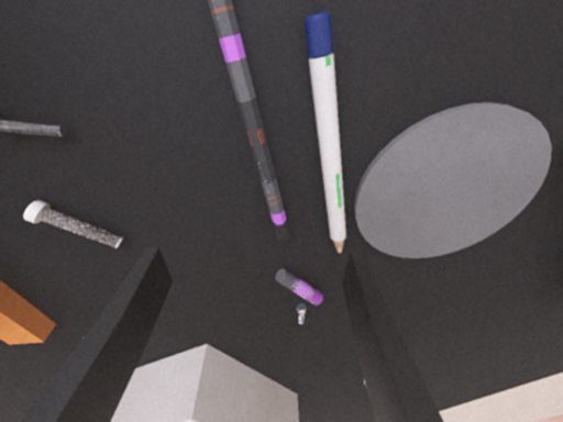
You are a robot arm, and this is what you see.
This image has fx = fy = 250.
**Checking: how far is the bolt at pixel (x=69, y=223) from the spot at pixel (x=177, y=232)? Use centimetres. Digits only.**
5.8

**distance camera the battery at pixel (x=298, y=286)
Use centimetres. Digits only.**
18.6

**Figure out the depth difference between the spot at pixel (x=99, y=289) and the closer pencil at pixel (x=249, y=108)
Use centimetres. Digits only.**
8.9

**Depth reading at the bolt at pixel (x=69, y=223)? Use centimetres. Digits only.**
14.5

